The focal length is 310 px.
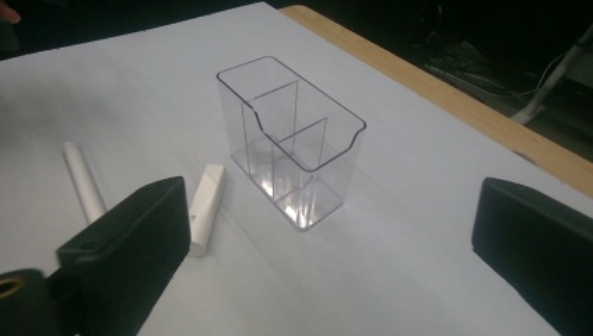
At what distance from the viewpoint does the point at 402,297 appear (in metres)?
0.248

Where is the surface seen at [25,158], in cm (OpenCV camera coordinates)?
(-28.5, -0.9, 31.8)

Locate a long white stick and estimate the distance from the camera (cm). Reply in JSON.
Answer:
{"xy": [83, 181], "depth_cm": 29.8}

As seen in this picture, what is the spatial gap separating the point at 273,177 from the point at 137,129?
20.1cm

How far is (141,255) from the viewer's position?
0.211 ft

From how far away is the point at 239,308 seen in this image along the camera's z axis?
0.235 metres

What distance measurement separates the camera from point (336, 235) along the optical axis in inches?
11.15

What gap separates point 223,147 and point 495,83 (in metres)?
1.992

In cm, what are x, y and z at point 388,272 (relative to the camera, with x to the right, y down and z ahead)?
(7.9, 9.0, 26.2)

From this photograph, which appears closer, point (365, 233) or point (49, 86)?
point (365, 233)

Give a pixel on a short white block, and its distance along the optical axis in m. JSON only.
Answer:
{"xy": [207, 206], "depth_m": 0.269}

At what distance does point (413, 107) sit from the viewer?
0.424 meters

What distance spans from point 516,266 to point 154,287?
0.281 feet

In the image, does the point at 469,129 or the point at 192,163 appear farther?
the point at 469,129

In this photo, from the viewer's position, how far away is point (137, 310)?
0.210 ft

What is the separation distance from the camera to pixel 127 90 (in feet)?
1.343

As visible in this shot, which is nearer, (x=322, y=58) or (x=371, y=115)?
(x=371, y=115)

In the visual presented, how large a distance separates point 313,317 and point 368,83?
0.343 m

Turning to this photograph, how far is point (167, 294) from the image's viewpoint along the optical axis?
0.238 metres
